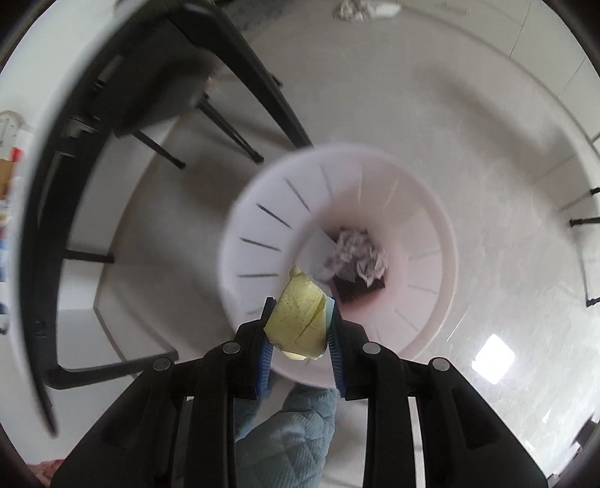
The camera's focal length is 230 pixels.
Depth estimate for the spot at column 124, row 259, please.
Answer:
101.4 cm
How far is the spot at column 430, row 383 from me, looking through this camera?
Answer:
6.2 cm
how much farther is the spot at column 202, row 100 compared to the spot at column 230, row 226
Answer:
25.8 cm
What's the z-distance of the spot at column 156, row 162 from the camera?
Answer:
101.5 cm
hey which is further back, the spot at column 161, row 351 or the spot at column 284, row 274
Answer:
the spot at column 161, row 351
